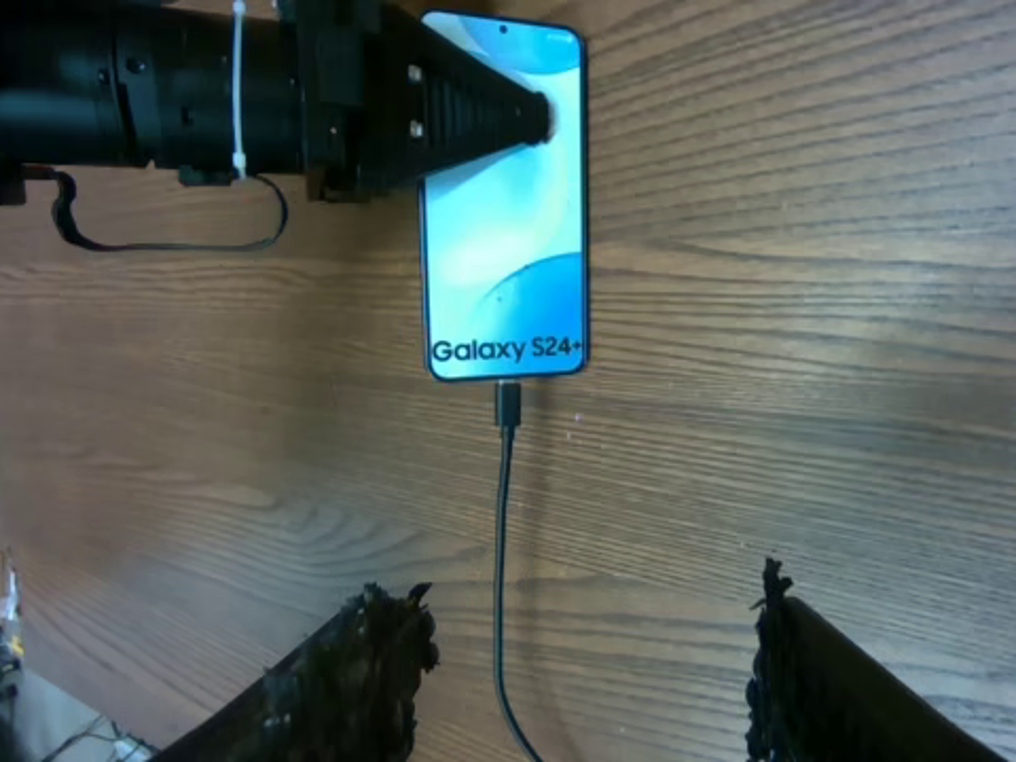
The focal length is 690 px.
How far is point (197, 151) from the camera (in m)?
0.247
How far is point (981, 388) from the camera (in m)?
0.252
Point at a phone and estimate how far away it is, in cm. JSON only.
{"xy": [504, 204], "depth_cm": 30.5}
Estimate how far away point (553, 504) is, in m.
0.355
